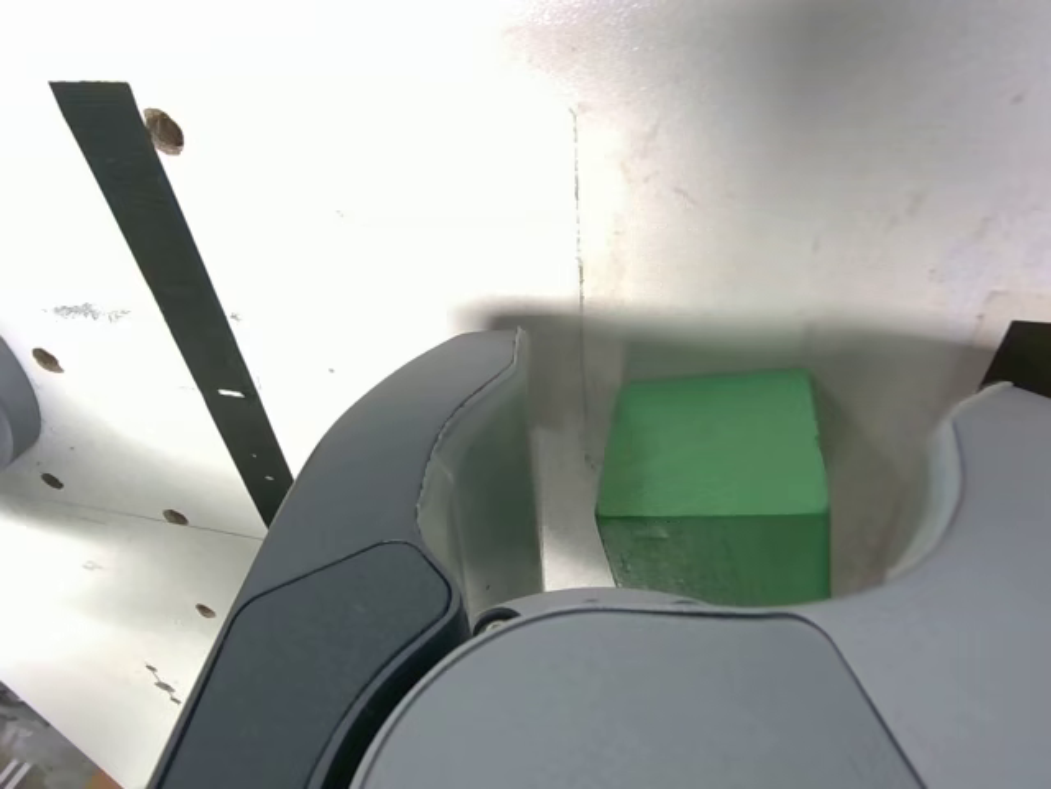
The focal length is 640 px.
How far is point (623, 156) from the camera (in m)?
0.114
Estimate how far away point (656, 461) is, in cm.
12.3
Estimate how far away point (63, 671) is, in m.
0.380
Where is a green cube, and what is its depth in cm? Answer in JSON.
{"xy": [713, 497], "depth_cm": 11.2}
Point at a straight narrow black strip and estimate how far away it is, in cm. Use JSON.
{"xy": [100, 110], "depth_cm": 13.4}
